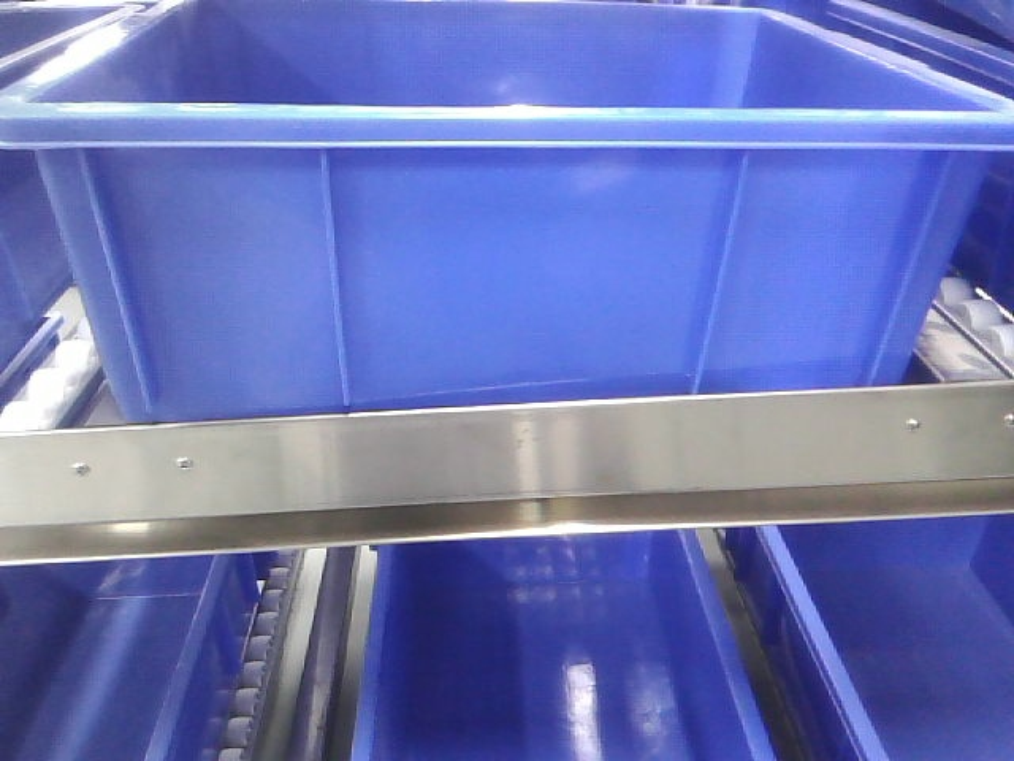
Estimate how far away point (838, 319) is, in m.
0.430
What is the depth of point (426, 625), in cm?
97.5
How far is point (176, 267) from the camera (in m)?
0.375
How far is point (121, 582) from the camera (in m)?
0.986
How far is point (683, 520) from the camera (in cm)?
49.0
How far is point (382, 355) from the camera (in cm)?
41.2
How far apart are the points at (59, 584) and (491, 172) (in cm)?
90.8
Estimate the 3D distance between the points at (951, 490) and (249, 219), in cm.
45.6
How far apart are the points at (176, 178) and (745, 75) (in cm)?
49.6
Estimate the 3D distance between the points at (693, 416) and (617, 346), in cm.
6.1
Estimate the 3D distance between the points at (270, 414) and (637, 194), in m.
0.225
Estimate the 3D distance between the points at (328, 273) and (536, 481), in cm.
17.0
